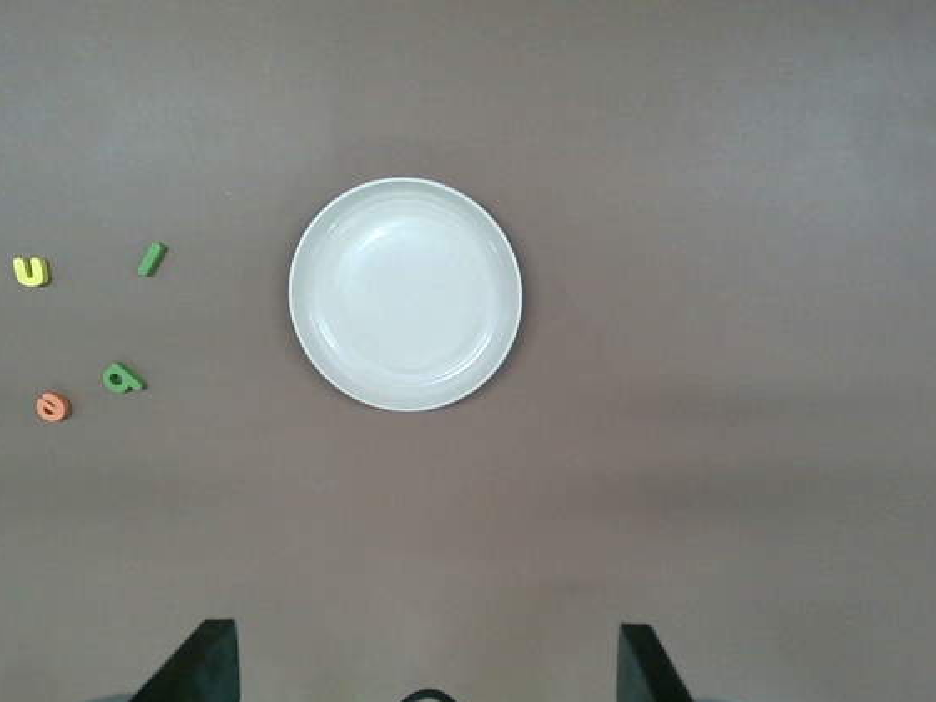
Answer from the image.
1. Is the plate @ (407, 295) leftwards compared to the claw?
yes
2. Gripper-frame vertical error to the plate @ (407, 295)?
up: 10.6 centimeters
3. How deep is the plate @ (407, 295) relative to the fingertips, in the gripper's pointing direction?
42.4 centimeters
